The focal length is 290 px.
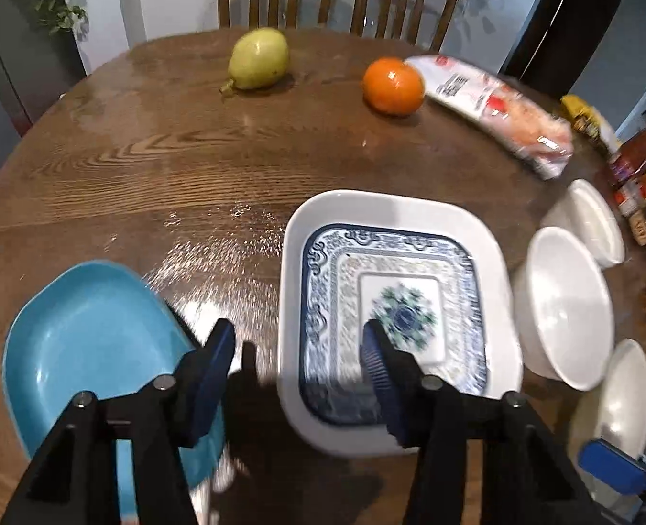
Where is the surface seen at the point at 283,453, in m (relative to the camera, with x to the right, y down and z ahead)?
(-0.018, 0.098, 0.126)

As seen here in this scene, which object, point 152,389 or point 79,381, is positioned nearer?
point 152,389

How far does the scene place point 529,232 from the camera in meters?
0.226

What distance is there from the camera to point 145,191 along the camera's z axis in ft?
0.576

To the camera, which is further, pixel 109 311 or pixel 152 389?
pixel 109 311

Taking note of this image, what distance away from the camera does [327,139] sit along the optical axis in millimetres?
224

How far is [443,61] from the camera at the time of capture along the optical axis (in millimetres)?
314

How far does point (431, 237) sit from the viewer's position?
0.192 meters

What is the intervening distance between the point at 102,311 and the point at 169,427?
4.16 inches

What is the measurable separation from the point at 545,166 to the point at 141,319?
0.378 meters

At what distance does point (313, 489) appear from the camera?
0.119 meters

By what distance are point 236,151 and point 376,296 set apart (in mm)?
145

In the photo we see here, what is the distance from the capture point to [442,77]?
0.286 meters

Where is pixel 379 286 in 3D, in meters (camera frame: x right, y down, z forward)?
(0.034, 0.014, 0.171)

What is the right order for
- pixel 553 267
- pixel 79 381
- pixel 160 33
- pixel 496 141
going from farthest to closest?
pixel 160 33 → pixel 496 141 → pixel 553 267 → pixel 79 381

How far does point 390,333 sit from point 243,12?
1117 mm

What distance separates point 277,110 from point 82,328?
8.89 inches

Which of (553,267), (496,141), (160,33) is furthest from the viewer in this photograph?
(160,33)

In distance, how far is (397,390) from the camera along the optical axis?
0.080 meters

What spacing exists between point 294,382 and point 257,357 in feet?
0.079

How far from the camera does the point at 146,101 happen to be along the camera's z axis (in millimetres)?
218

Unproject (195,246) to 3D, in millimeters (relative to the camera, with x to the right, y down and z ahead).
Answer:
(-77, -9, 166)

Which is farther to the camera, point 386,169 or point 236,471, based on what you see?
point 386,169
